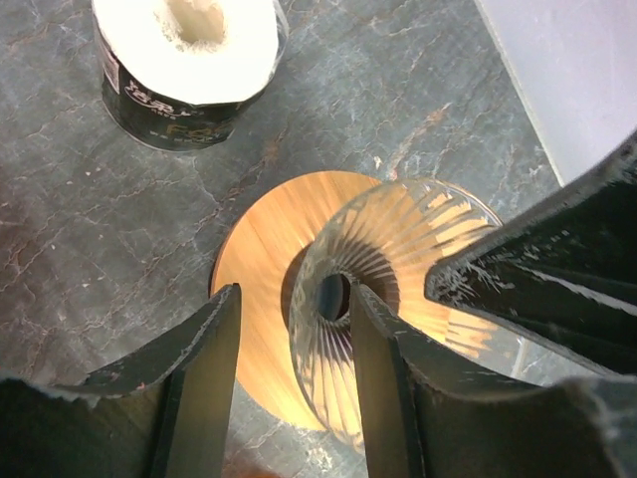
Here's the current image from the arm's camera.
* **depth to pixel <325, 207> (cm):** 20
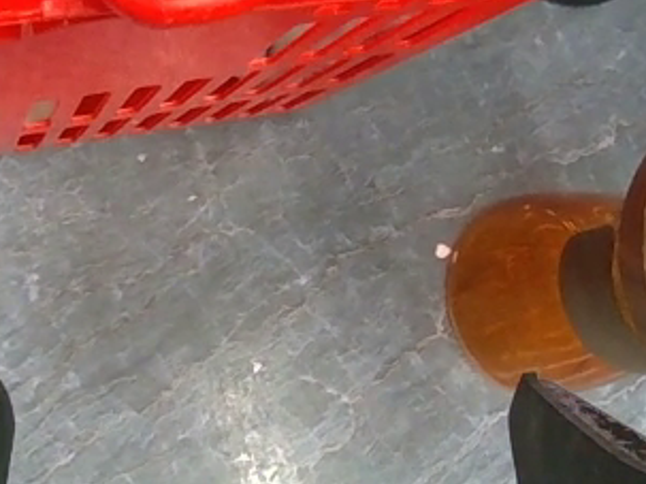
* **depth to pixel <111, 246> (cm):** 36
